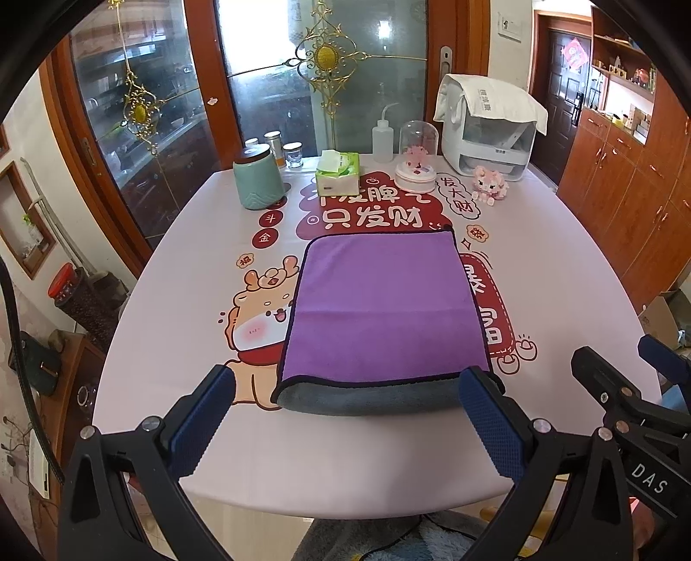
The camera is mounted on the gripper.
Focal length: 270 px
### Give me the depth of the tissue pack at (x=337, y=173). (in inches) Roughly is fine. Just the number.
22

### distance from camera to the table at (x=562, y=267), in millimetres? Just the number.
429

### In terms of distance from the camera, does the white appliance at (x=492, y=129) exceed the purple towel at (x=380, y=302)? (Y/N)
Y.

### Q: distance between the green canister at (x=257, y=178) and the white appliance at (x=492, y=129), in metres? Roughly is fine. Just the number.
0.62

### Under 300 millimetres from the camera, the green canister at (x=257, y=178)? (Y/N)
N.

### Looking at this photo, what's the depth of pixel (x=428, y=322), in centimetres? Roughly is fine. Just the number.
37

